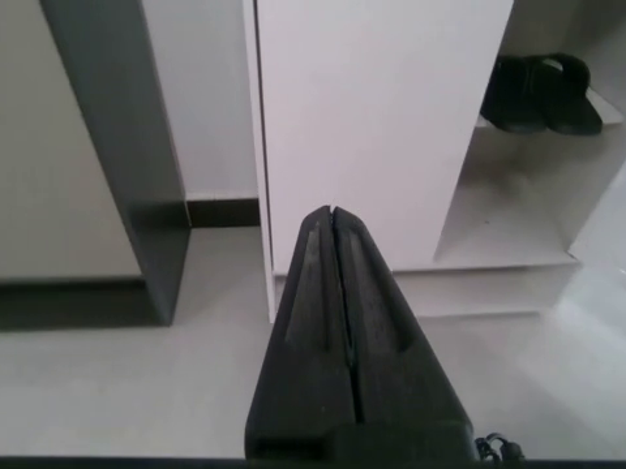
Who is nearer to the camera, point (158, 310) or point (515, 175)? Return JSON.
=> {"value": "point (158, 310)"}
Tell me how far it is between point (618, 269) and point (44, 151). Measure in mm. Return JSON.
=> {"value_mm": 811}
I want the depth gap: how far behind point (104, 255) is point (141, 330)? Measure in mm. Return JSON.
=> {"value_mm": 148}
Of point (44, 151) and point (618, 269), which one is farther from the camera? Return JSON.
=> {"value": "point (618, 269)"}
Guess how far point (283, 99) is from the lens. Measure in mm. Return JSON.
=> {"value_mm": 468}
